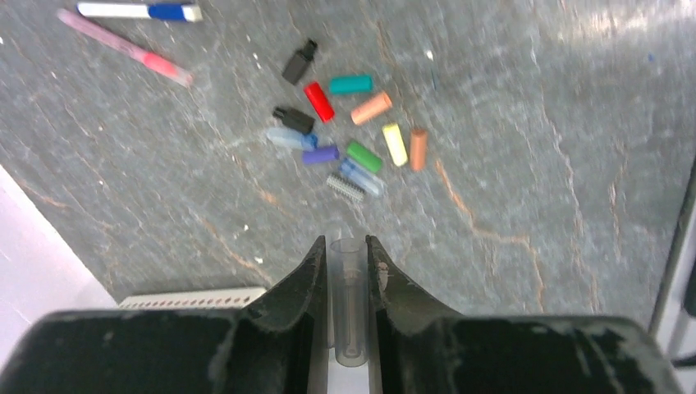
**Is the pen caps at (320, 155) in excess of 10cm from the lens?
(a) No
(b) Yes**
b

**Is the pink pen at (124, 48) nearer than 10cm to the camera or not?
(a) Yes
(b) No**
b

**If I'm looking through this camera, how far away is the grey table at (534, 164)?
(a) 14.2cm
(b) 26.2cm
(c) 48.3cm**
b

